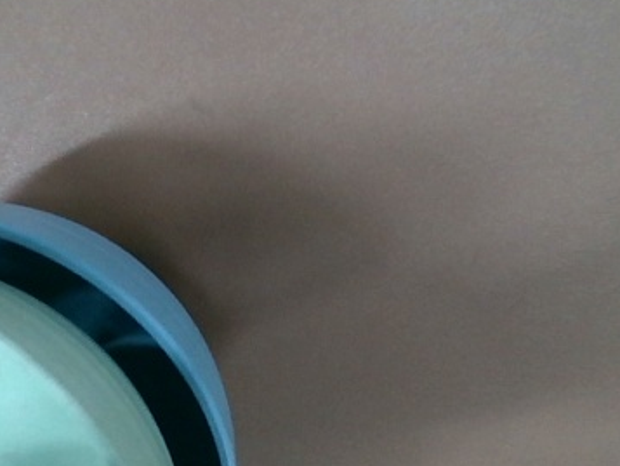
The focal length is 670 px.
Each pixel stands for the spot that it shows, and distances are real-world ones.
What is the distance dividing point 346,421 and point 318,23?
4.39 inches

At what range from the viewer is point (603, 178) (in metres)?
0.175

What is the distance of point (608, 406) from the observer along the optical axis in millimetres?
190

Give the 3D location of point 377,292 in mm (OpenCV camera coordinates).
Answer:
(18, 17, 189)

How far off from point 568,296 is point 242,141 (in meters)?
0.095

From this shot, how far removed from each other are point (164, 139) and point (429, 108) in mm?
70

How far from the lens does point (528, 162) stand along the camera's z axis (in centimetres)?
17.6

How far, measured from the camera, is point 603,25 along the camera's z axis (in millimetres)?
166

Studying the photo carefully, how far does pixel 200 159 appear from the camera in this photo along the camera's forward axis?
0.604ft

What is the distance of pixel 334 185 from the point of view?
0.182 meters

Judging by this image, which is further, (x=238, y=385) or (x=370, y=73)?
(x=238, y=385)

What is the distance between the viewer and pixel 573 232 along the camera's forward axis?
17.9 cm

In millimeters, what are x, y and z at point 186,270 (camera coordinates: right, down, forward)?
(-36, 11, 192)

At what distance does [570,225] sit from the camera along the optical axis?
179mm

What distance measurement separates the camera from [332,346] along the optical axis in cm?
19.4

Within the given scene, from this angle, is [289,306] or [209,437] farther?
[289,306]

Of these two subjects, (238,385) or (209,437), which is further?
(238,385)

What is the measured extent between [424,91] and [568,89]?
3.3 centimetres

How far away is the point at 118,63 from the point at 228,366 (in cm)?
9.1

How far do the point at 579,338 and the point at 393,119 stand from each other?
76mm

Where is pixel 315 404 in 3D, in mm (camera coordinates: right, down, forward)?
(1, 51, 199)
